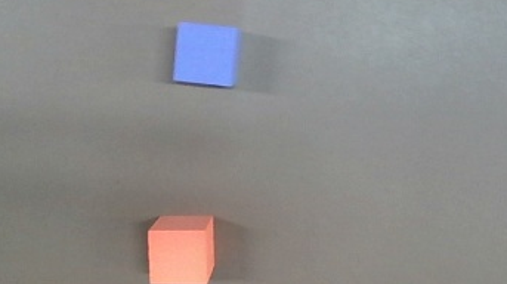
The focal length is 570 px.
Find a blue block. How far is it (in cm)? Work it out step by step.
Pixel: (206, 49)
Opposite edges: (176, 51), (237, 58)
Size in the image = √((237 - 176)² + (58 - 51)²) = 61 px
True size ≈ 6.3 cm
Depth = focal length · true size / size in the image = 570 · 6.3 / 61 = 58.9 cm
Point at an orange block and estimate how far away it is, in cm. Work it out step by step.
Pixel: (181, 238)
Opposite edges: (148, 250), (213, 250)
Size in the image = 213 - 148 = 65 px
True size ≈ 6.9 cm
Depth = focal length · true size / size in the image = 570 · 6.9 / 65 = 60.5 cm
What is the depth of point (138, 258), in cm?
67.4
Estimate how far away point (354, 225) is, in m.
0.657
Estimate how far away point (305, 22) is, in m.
0.634
